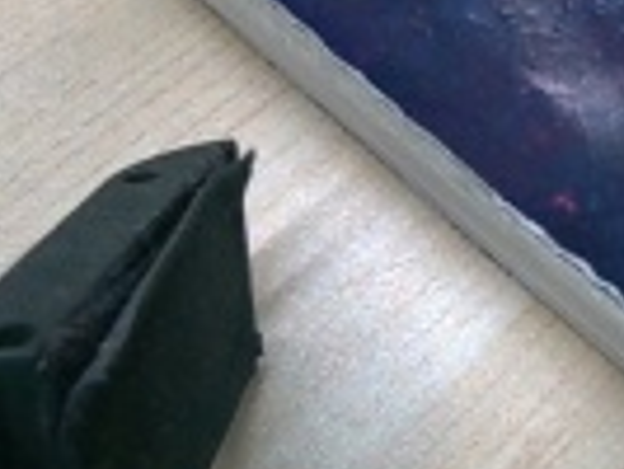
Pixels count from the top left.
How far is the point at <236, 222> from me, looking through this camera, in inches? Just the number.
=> 3.6
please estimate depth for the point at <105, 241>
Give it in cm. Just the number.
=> 7.8
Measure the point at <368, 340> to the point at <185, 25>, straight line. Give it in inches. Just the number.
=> 1.7
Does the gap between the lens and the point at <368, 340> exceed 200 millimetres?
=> No
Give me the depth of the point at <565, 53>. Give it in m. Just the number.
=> 0.106
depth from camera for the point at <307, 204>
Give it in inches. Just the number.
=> 4.5
